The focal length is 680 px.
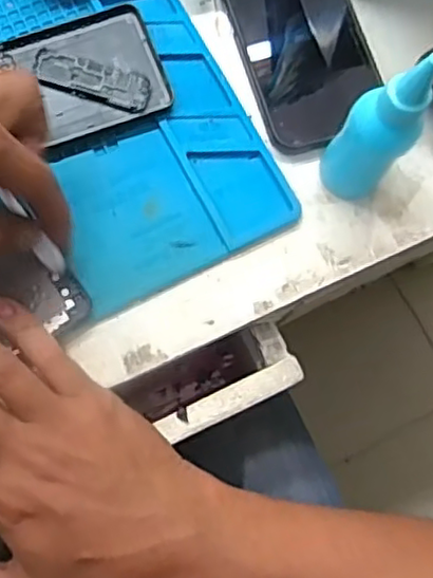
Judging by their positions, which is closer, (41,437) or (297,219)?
(41,437)

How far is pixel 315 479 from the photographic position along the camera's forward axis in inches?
22.64

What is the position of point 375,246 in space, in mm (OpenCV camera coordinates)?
(90, -25, 403)

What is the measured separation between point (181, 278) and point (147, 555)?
0.143 metres

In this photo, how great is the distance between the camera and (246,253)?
1.284ft

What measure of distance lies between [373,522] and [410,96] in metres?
0.220

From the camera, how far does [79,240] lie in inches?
14.87

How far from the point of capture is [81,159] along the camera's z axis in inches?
15.38

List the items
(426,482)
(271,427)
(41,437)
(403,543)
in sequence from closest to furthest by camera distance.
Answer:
(41,437), (403,543), (271,427), (426,482)

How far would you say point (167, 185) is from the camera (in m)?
0.393

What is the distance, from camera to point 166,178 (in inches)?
15.51

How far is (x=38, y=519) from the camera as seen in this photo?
32.7 cm

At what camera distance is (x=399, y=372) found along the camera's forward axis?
3.819 feet

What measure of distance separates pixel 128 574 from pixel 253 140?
24.4 centimetres

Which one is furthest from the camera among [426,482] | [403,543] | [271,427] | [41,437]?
[426,482]

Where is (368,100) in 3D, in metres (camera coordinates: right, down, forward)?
(0.073, -0.092, 0.335)

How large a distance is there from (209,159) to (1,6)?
0.164 meters

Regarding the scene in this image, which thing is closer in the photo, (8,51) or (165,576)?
(165,576)

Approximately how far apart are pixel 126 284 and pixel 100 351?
0.039 m

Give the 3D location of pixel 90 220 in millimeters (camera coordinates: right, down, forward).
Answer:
(-72, -39, 383)

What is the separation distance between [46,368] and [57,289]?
48 millimetres

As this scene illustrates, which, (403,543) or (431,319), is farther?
(431,319)

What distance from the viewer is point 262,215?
0.397 meters
